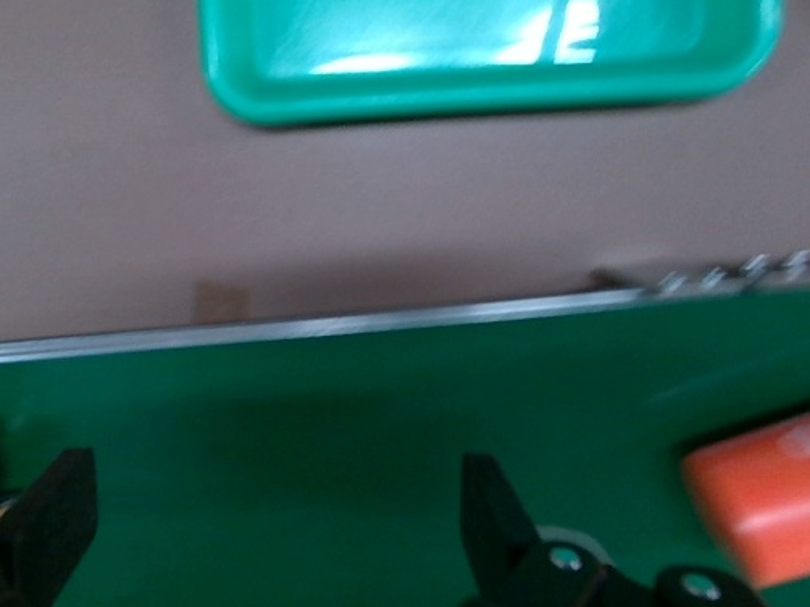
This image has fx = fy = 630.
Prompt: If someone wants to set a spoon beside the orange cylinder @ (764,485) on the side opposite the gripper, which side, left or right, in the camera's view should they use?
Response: right

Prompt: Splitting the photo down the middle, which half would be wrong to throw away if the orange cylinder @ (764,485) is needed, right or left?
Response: right

